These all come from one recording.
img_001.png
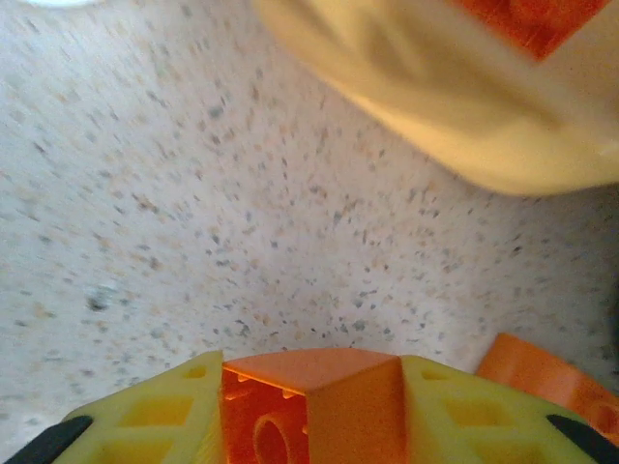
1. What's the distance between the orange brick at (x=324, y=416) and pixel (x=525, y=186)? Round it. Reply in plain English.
~8 centimeters
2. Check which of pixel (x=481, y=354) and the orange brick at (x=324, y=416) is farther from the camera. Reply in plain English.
Pixel (x=481, y=354) lies farther out.
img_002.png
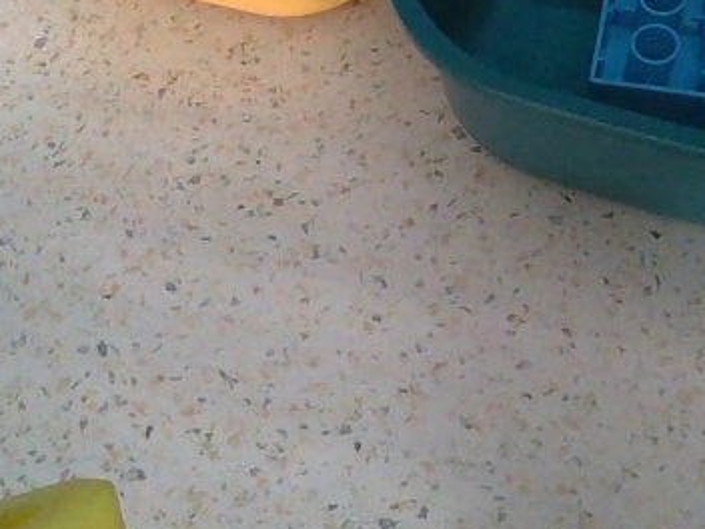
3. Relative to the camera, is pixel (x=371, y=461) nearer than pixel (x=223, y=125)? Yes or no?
yes
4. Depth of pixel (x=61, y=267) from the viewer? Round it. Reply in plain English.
Roughly 25 centimeters from the viewpoint.
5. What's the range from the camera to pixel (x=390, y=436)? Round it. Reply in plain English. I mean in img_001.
Around 8 centimeters.
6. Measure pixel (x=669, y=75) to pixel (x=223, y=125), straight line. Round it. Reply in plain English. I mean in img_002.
roughly 14 centimeters
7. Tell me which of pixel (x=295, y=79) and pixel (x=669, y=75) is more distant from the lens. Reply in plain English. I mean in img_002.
Pixel (x=295, y=79) lies farther out.
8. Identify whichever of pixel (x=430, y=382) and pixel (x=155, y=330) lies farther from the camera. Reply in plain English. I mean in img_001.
The farther one is pixel (x=155, y=330).
